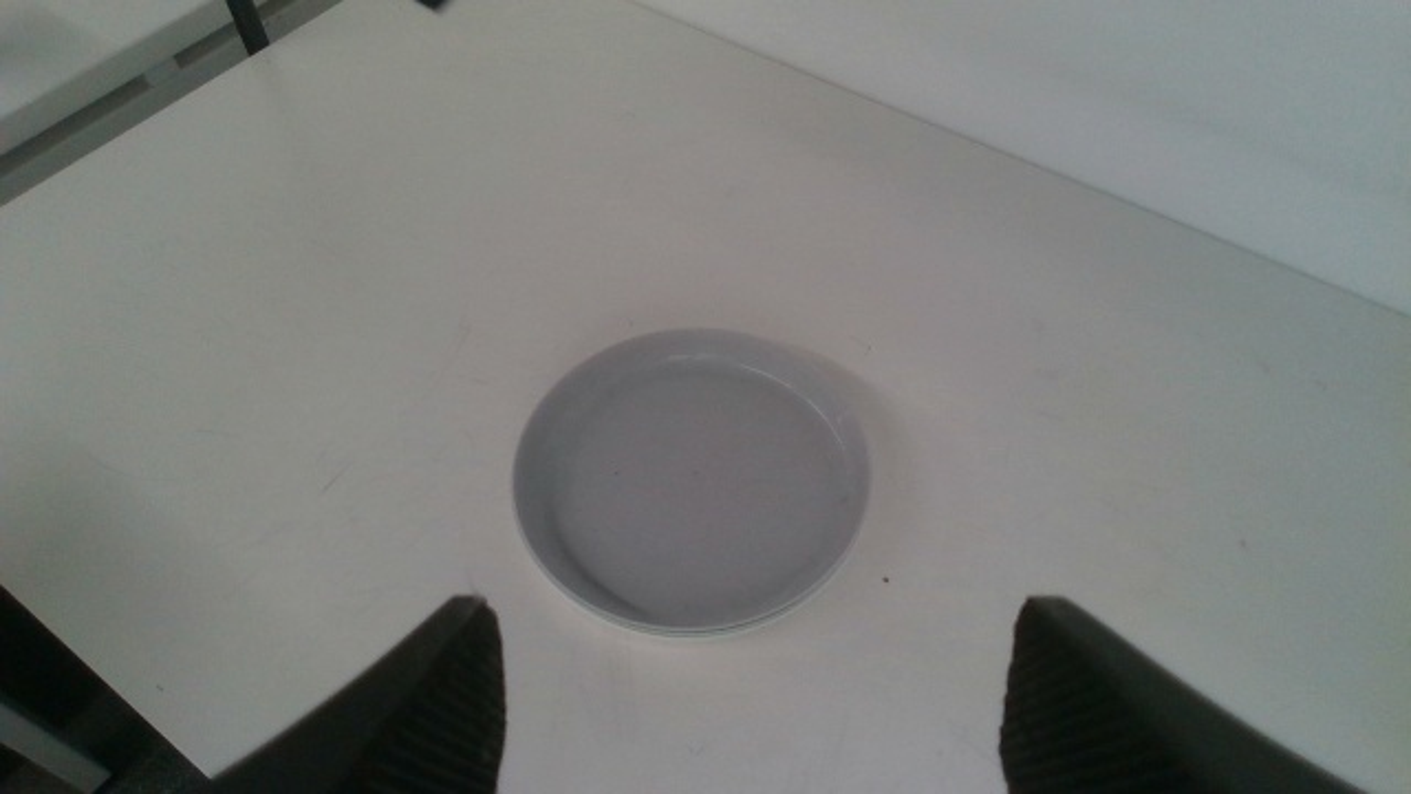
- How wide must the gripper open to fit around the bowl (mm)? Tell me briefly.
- Around 184 mm, I'd say.
